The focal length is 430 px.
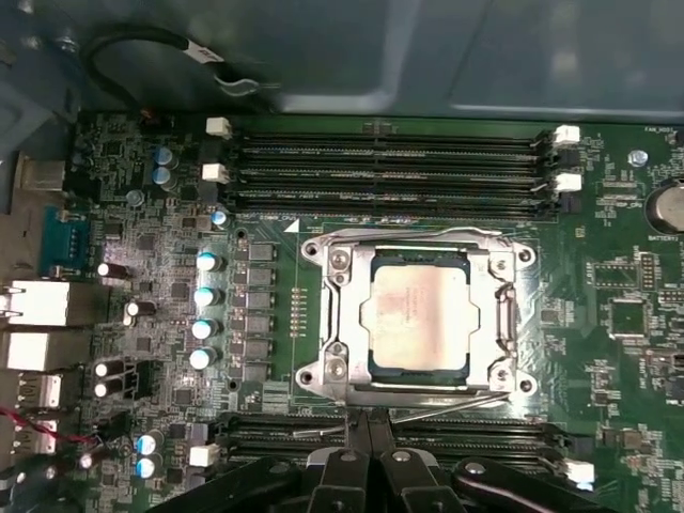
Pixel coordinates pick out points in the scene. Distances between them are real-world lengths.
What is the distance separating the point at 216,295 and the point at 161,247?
0.113 ft

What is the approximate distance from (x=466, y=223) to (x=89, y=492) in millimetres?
200

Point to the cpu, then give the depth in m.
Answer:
(417, 316), 0.177 m

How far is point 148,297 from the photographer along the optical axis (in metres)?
0.188

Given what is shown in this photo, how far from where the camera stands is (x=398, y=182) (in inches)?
7.45

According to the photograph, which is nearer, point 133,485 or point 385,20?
point 385,20

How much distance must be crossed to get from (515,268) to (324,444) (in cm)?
11.1

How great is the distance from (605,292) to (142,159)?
0.217m

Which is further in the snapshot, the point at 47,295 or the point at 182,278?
the point at 182,278

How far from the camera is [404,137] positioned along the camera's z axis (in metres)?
0.190

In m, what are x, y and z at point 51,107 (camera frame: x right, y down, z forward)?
(-0.101, -0.054, 0.148)

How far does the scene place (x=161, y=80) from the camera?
0.171 metres

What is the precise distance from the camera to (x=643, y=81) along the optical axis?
163mm

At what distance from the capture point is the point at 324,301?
0.182 m

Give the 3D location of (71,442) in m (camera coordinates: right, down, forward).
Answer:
(-0.113, 0.076, 0.176)

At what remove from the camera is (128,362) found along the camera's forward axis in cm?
17.7

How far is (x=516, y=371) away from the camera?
178mm

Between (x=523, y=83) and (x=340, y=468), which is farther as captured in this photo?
(x=523, y=83)
